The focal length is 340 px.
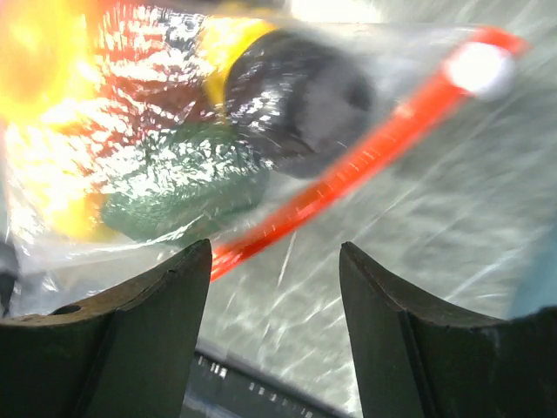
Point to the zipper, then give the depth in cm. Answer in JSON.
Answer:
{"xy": [365, 152], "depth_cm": 13.9}

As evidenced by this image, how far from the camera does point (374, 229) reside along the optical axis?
0.248 metres

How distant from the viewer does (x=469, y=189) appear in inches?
8.56

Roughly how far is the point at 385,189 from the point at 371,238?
0.039 m

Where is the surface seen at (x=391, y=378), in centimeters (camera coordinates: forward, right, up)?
(7.6, 2.4, -3.8)

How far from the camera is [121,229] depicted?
17.1 cm

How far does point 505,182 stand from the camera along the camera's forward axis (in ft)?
0.687

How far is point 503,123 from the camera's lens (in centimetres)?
19.8

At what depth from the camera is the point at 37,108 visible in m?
0.147

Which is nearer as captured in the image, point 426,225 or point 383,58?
point 383,58

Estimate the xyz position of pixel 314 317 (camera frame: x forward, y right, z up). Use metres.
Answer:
(0.294, 0.025, -0.095)

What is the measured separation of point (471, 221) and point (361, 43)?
0.441ft

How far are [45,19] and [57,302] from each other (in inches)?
13.83

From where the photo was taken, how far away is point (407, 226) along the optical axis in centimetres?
23.9

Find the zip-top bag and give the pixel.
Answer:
(131, 254)

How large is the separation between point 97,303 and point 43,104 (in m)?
0.111

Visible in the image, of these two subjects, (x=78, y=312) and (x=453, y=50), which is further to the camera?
(x=453, y=50)

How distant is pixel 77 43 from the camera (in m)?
0.136

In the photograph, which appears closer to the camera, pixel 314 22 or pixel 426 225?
pixel 314 22
